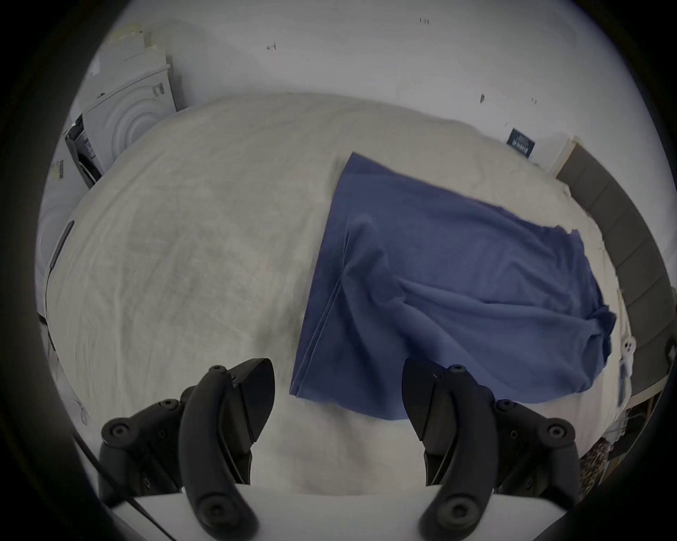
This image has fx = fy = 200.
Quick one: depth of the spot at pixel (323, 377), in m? 0.133
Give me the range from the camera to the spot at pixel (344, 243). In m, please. 0.191
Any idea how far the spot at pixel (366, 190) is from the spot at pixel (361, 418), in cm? 23.7
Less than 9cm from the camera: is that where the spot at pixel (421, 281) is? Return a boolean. false
